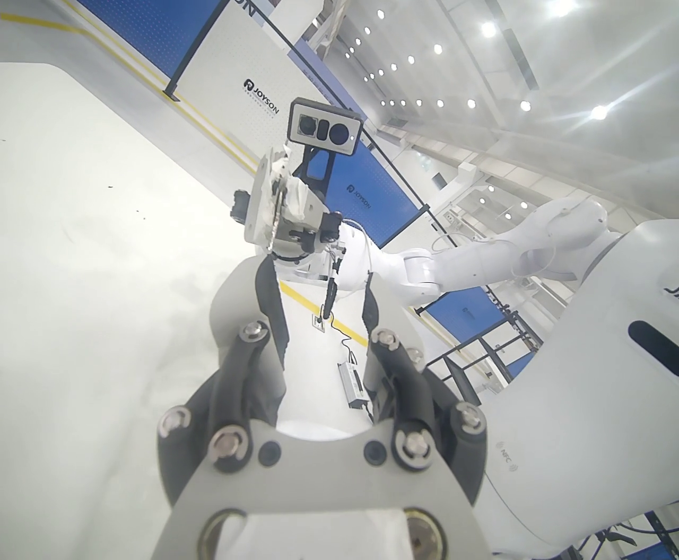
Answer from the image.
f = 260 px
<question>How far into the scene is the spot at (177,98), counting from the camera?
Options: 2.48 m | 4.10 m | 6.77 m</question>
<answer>2.48 m</answer>
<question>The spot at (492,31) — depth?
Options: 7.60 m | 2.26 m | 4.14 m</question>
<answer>4.14 m</answer>
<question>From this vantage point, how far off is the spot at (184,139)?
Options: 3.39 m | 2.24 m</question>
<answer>2.24 m</answer>
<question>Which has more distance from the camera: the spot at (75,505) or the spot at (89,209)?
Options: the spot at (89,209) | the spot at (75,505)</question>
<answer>the spot at (89,209)</answer>
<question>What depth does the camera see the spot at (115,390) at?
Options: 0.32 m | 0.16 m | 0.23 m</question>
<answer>0.23 m</answer>
